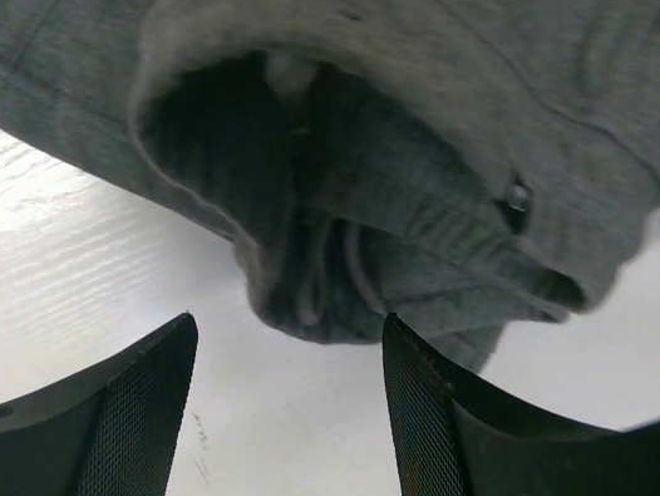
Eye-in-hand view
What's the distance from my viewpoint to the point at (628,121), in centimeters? 16.4 cm.
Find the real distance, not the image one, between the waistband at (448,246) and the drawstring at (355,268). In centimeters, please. 3.5 cm.
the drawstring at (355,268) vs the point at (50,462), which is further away The drawstring at (355,268).
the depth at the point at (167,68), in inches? 3.8 in.
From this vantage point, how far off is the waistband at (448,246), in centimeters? 18.3 cm.
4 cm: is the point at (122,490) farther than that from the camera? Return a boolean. True
